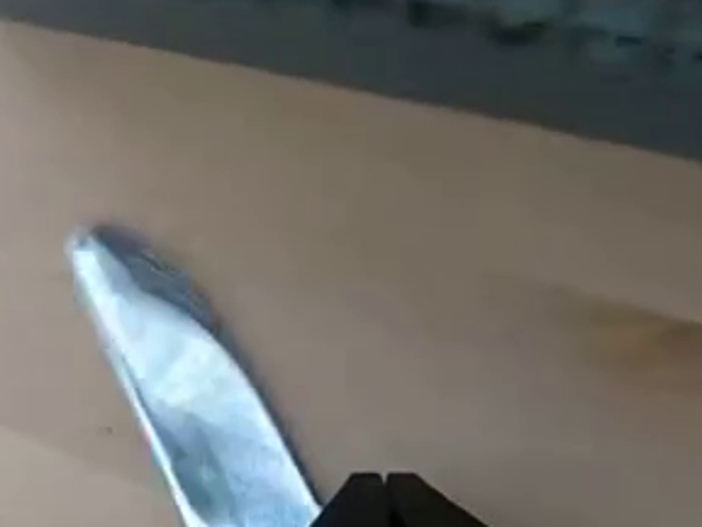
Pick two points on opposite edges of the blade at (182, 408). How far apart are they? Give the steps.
Real size ≈ 1.8 cm
Edges: (145, 427), (248, 376)
Size in pixels = sqrt((248 - 145)^2 + (427 - 376)^2) = 115 px
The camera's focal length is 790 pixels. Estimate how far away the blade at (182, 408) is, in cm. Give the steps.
Depth = focal length * real size / size in pixels = 790 * 1.8 / 115 = 12.4 cm
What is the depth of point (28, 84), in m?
0.15
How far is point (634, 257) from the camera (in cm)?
11.6
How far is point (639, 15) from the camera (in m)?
0.10
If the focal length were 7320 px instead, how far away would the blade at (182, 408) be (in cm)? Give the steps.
Depth = focal length * real size / size in pixels = 7320 * 1.8 / 115 = 114.6 cm
